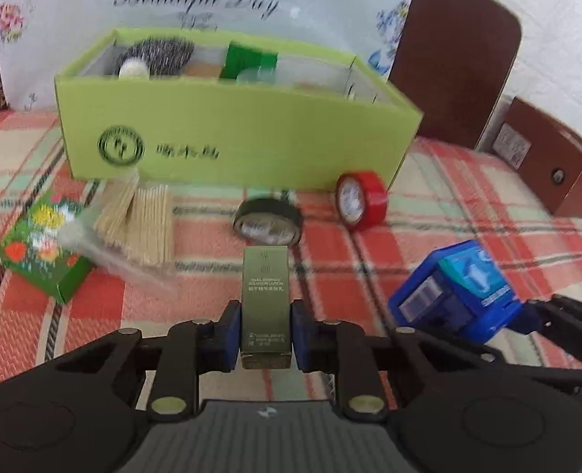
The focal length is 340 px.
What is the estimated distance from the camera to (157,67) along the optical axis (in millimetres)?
263

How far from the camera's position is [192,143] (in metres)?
0.227

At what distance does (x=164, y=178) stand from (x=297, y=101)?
117 millimetres

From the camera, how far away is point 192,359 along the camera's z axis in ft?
0.259

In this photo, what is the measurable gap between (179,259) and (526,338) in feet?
0.957

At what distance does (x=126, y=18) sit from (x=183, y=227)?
0.242 meters

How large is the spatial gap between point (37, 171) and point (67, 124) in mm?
69

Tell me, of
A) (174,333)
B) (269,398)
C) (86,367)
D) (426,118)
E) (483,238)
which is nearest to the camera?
(86,367)

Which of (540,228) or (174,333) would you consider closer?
(174,333)

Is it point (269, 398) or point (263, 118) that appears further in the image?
point (263, 118)

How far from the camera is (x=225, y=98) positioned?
20.6 cm

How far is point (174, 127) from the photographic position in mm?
214

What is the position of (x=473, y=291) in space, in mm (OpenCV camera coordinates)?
(100, 30, 162)

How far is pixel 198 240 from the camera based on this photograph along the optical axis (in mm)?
221

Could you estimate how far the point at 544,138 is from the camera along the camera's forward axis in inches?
15.47

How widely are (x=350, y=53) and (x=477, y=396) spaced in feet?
1.239

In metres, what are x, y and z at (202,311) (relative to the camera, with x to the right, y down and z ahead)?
(-0.051, 0.044, 0.187)

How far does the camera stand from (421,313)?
184mm

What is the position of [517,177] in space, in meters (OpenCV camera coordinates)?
(0.363, -0.089, 0.441)

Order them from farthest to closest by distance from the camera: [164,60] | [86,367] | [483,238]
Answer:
[483,238], [164,60], [86,367]

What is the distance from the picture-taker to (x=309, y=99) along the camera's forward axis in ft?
0.714

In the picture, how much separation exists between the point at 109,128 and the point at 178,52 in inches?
4.88
